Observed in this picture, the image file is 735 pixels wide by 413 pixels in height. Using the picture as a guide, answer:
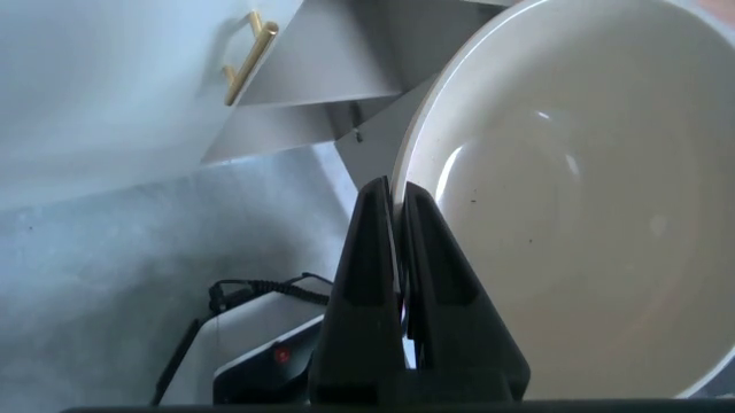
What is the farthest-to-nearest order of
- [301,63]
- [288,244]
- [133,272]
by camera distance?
[288,244], [133,272], [301,63]

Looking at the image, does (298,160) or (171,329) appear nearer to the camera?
(171,329)

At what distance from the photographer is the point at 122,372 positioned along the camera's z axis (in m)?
0.74

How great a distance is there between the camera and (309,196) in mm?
1024

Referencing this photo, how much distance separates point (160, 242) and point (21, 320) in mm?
260

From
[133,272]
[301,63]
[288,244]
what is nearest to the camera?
[301,63]

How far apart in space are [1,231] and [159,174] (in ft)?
0.96

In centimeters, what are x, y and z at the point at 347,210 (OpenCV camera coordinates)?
(-5.4, -0.2, 108.5)

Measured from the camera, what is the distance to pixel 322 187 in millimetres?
1048

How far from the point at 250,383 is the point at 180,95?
483mm

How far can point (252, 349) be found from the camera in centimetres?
65.9

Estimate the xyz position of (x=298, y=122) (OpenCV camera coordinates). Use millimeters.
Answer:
(-163, -214, 897)

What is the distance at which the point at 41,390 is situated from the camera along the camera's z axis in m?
0.67

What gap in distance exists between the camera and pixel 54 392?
680 millimetres

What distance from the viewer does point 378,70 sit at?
723mm

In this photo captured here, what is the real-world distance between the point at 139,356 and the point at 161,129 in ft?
1.72

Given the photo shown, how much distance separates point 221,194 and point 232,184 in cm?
3.8

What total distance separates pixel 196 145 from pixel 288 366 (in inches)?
16.46

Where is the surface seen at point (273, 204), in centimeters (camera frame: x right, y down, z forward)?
(-23.8, -1.6, 96.4)

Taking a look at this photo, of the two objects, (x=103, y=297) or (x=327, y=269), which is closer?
(x=103, y=297)

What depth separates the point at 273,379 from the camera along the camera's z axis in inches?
26.01

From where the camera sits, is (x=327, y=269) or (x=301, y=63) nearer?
(x=301, y=63)

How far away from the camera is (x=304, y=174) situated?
1024 millimetres
